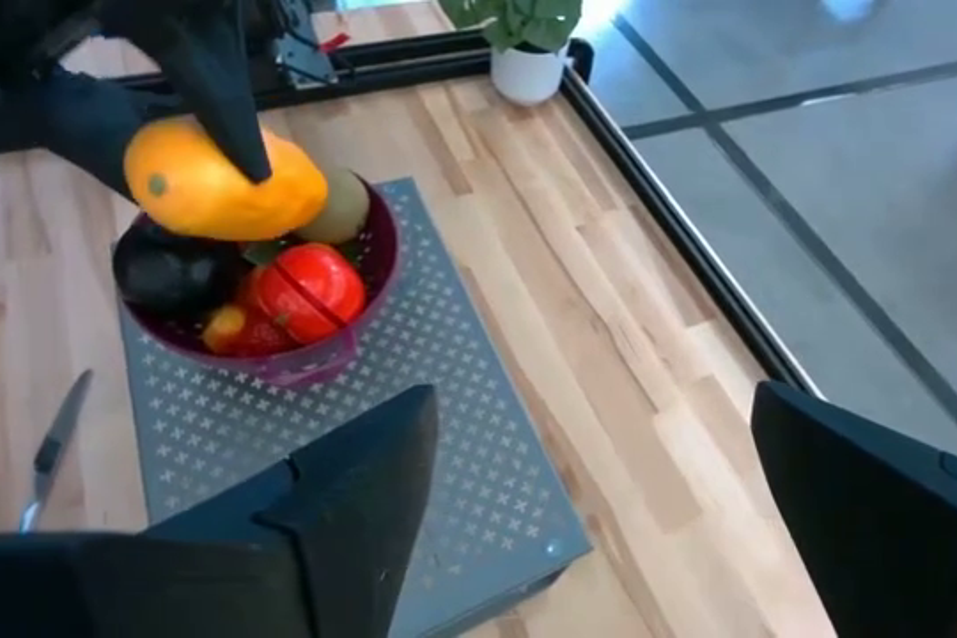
Input: When the oblong orange fruit near (222, 181) is the comparison point, does the red bowl near (385, 254) sit farther from the camera or closer to it?
Output: Farther
Input: Given that the red bowl near (385, 254) won't move, must the oblong orange fruit near (222, 181) go left or right to reach it?
Output: Right
Input: So the gripper's too close to the oblong orange fruit near (222, 181) — which way should it move in the image, up or down?
Output: Down
